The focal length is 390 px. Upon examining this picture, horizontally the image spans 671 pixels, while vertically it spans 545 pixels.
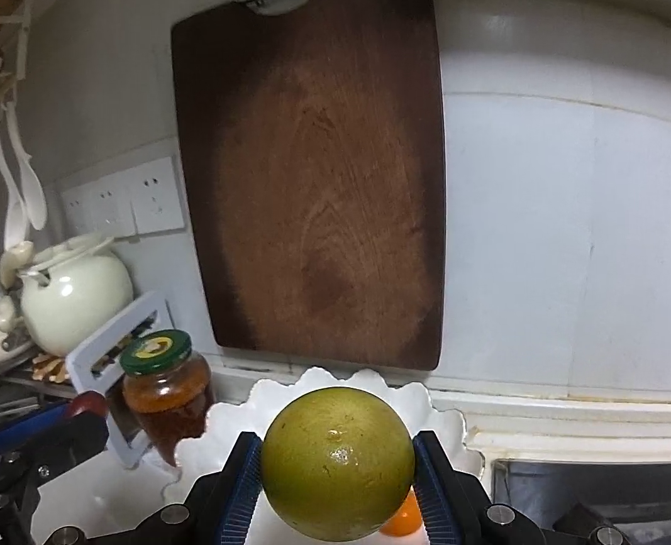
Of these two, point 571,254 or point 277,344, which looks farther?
point 277,344

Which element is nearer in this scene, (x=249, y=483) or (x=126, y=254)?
(x=249, y=483)

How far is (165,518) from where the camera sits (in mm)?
65

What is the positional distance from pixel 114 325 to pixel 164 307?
99mm

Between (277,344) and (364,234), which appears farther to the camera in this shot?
(277,344)

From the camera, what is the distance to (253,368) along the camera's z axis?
49.7 cm

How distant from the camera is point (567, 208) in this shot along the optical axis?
30.9cm

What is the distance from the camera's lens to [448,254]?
1.192 feet

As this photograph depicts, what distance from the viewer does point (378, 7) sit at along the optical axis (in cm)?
27.4

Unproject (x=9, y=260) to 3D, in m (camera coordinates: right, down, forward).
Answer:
(-0.380, -0.034, 0.337)

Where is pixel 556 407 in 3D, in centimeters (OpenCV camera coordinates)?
(24.8, 14.1, 36.2)

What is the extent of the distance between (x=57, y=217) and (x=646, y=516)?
2.776ft

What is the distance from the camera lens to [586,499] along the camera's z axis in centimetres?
27.4

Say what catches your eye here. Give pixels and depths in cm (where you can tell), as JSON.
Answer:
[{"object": "small orange", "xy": [404, 521]}, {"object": "large green citrus fruit", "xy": [339, 464], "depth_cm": 8.9}]

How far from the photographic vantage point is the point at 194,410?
1.191ft

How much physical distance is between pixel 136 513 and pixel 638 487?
54.4 centimetres

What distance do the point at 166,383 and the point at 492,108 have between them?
401mm

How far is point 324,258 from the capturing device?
1.221 feet
